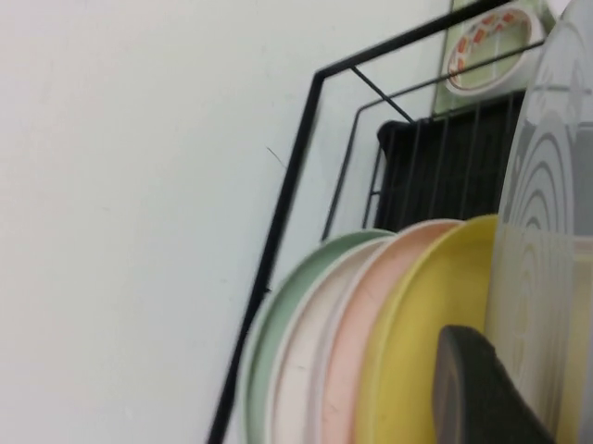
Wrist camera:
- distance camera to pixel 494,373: 3.6 in
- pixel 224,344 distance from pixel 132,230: 4.3 in
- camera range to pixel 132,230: 14.9 in
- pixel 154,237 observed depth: 15.3 in
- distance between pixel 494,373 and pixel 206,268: 13.2 in
